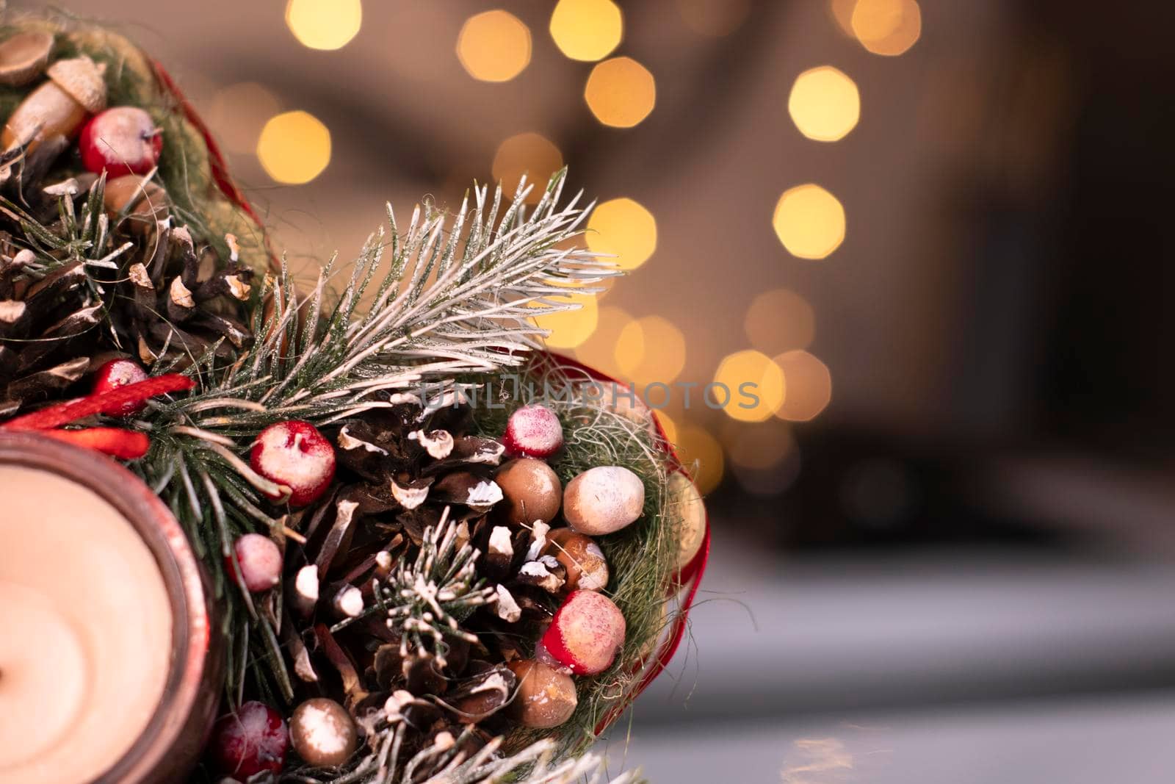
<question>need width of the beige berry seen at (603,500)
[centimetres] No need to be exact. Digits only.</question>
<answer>1</answer>
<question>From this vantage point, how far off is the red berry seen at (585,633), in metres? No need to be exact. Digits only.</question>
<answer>0.20</answer>
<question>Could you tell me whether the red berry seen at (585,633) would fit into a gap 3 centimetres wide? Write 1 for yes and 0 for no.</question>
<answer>1</answer>
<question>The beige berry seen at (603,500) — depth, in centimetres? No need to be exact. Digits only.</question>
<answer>21</answer>
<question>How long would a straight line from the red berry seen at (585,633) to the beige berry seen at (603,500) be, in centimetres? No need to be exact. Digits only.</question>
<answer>2</answer>
